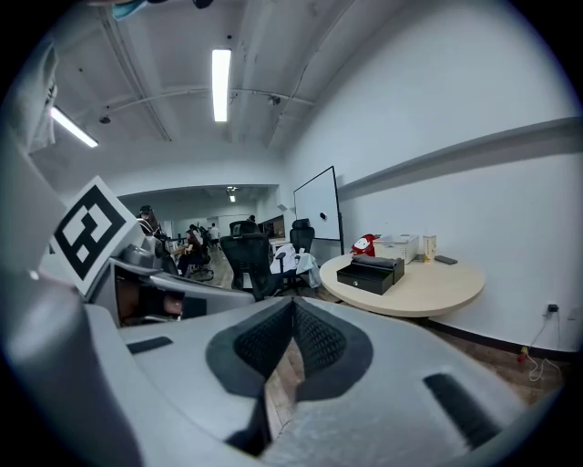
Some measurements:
[request] Where along the depth axis is the black box near (371, 274), counting from the camera? I need it in m.
[reply] 0.60 m
[request] Where along the depth axis is the spot at (332, 108), counting from the camera? I need it in m.
[reply] 1.48 m
[request] Where along the depth axis is the spot at (283, 119), counting from the camera? I need it in m.
[reply] 2.20 m
[request] Where along the depth axis is the spot at (328, 224), counting from the camera? I need it in m.
[reply] 1.72 m
